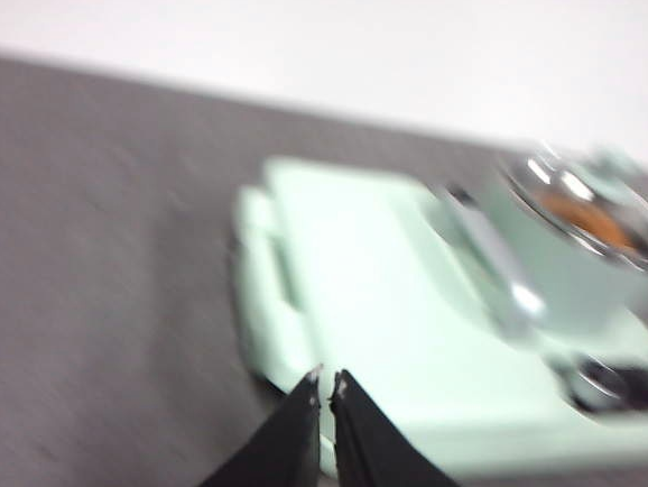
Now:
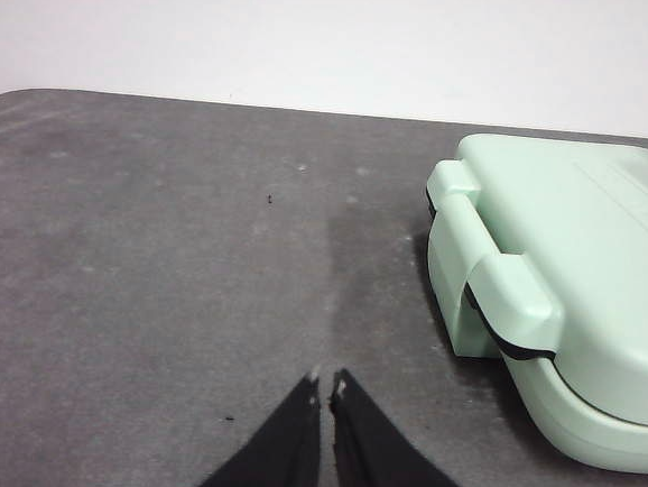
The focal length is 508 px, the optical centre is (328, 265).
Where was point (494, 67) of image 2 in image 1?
[324, 58]
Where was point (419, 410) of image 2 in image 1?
[213, 421]
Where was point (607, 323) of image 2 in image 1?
hidden
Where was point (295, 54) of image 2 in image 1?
[123, 18]
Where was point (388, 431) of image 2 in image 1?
on the gripper
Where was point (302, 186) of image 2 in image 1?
[125, 181]
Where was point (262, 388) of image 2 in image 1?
[75, 414]
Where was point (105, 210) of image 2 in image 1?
out of view
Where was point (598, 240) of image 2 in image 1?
[352, 294]
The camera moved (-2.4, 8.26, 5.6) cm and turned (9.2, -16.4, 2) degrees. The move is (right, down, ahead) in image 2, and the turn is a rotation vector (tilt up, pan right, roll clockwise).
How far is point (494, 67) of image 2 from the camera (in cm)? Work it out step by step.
In image 1: (324, 58)
Lens distortion: small
Without the rotation = (324, 58) rotated by (-9.2, 16.4, -2) degrees = (464, 140)
Disparity in y = 140 - 67 = 73 px
Pixels from centre = 140 - 265 = -125 px
Depth = (focal length · move down - pixels from centre · move ahead) / disparity = (508 · 8.26 - (-125) · 5.6) / 73 = (4196.08 - (-700)) / 73 = 4896.08 / 73 = 67.1 cm
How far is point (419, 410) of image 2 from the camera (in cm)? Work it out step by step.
In image 1: (213, 421)
Lens distortion: small
Without the rotation = (213, 421) rotated by (-9.2, 16.4, -2) degrees = (365, 513)
Disparity in y = 513 - 410 = 103 px
Pixels from centre = 513 - 265 = 248 px
Depth = (focal length · move down - pixels from centre · move ahead) / disparity = (508 · 8.26 - 248 · 5.6) / 103 = (4196.08 - 1388.8) / 103 = 2807.28 / 103 = 27.3 cm
